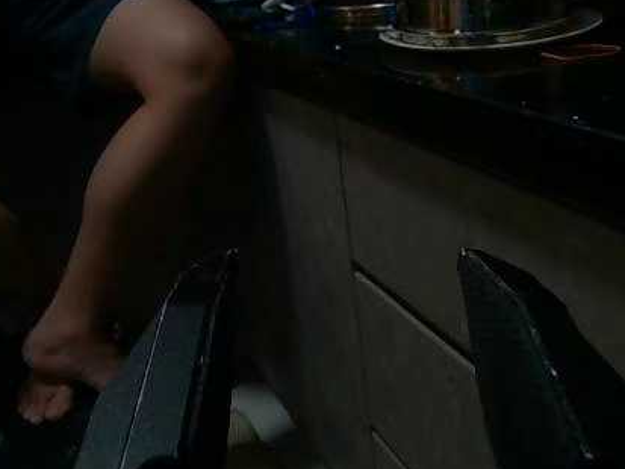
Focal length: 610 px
How far back from the lens is point (510,206)? 41.0 cm
camera to point (368,117) distance pls 50.3 cm
Which one is farther, camera-wise: point (150,203) or point (412,223)? point (150,203)
Estimate the distance from the camera to point (386,6). 70.7 cm
Distance between point (510,206) and point (398,431) please 39.7 cm
